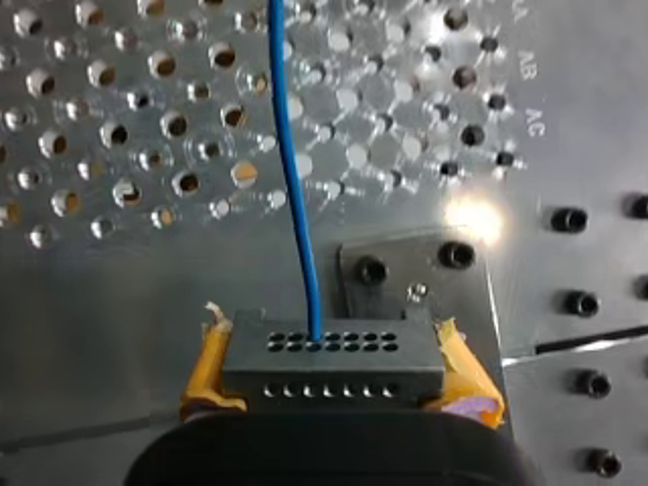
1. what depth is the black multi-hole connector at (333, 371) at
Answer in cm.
Approx. 11.7 centimetres
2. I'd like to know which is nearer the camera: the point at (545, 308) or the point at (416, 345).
The point at (416, 345)
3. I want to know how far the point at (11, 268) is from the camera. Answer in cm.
Approx. 20.4 centimetres
